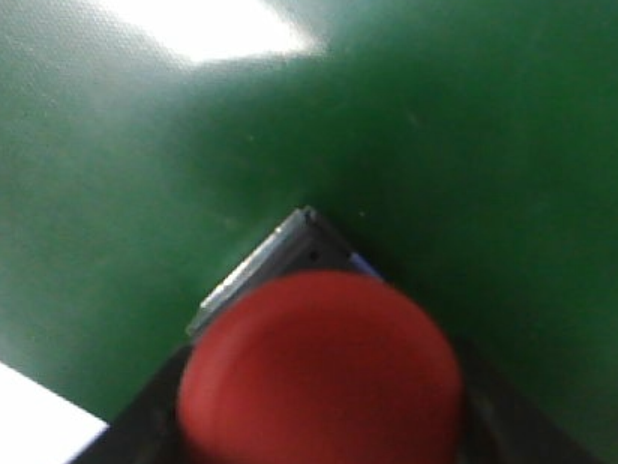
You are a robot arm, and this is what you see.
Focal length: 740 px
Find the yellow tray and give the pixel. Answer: no yellow tray in this image
Where in the image can you see the red button? Answer: 320,413
Work out how far the spot at pixel 351,422 is from the camera's viewpoint. I need it in millimetres. A rough figure will do. Answer: 92
Tell me: the spot at pixel 507,392 or the spot at pixel 431,107, which is nearer the camera? Answer: spot at pixel 507,392
